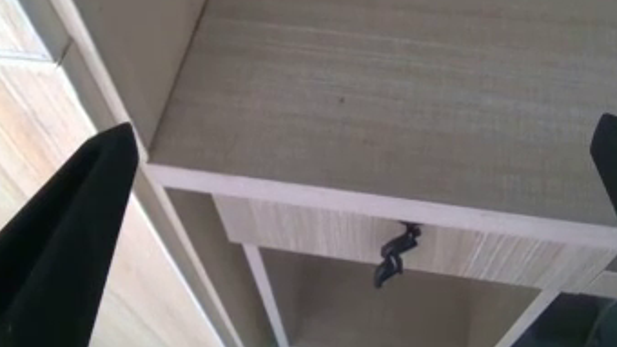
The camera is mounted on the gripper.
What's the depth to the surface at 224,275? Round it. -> It's roughly 24 inches from the lens.
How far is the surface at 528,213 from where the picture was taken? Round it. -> Around 14 inches.
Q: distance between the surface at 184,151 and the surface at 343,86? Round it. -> They're about 5 inches apart.
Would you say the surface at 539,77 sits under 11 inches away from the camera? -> No.
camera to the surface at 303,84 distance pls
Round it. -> It's roughly 16 inches from the lens.
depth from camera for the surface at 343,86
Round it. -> Maybe 16 inches.
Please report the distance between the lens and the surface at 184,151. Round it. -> 15 inches from the camera.
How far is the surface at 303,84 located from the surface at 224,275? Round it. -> Just about 11 inches.
